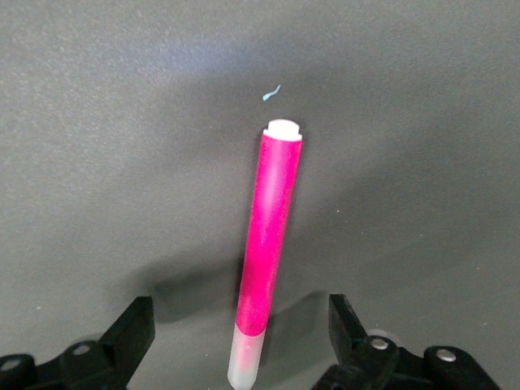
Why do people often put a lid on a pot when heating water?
A lid keeps the heat in, so the water boils sooner.
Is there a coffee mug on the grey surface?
No, there is no coffee mug on the grey surface.
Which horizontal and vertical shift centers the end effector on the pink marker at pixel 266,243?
right 1.2 centimeters, up 4.7 centimeters
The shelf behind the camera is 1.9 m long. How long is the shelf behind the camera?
1.9 m
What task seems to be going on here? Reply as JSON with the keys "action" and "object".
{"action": "pick up", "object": "pink marker"}
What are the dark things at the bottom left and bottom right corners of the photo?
They are the black fingers of a gripper.
